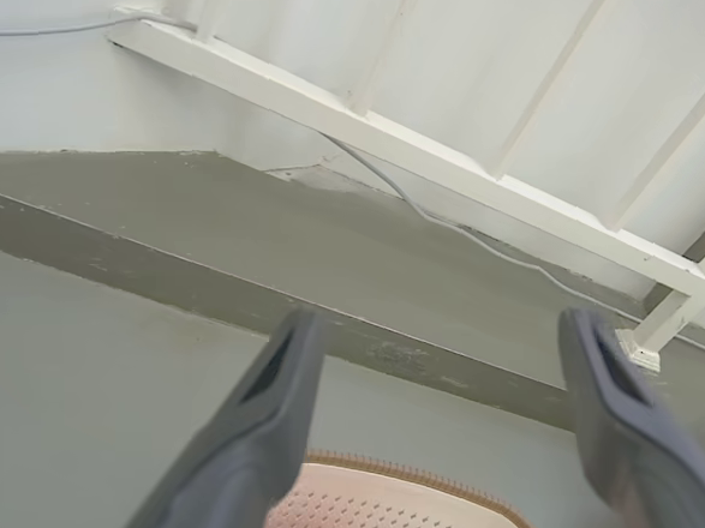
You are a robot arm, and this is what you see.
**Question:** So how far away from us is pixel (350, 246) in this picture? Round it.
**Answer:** 83cm.

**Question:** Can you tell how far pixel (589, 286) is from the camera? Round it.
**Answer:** 103cm.

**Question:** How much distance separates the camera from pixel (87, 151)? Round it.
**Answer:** 75cm.

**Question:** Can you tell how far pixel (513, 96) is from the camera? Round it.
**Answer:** 94cm.

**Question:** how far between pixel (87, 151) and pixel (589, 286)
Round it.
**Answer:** 81cm.

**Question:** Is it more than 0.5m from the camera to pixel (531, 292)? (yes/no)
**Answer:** Yes.

